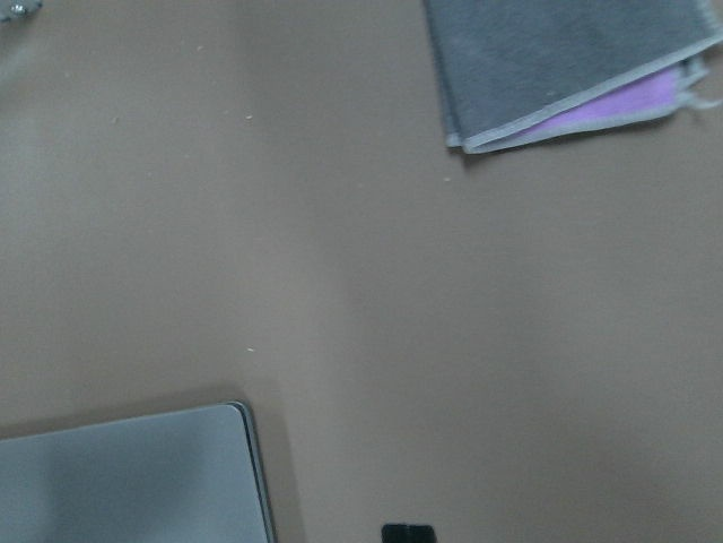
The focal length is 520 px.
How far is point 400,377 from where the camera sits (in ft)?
0.969

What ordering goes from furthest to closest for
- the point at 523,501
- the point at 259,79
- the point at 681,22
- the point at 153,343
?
the point at 153,343
the point at 259,79
the point at 523,501
the point at 681,22

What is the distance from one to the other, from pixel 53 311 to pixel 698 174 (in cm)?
39.9

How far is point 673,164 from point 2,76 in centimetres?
43.4

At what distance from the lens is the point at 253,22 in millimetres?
316

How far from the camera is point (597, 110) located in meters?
0.261

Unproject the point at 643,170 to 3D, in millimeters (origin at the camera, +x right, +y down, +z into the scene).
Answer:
(140, -50, 260)

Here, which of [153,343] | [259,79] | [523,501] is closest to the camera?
[523,501]

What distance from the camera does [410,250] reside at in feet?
0.960

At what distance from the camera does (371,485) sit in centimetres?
30.1

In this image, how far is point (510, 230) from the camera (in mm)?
278

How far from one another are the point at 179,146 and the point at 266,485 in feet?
0.713

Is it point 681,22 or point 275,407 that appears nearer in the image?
point 681,22

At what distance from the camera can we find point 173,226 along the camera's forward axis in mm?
334

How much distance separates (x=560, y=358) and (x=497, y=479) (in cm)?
7.4

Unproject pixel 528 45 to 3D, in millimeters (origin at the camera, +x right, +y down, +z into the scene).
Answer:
(85, -115, 269)

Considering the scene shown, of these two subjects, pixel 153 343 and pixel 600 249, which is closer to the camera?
pixel 600 249

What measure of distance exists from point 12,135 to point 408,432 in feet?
1.115

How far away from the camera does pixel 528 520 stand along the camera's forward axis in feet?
0.911

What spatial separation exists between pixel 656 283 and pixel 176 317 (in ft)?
0.907

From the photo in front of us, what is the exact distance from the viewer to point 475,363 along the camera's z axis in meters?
0.284

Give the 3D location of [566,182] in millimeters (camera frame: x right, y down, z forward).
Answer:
(105, -45, 270)
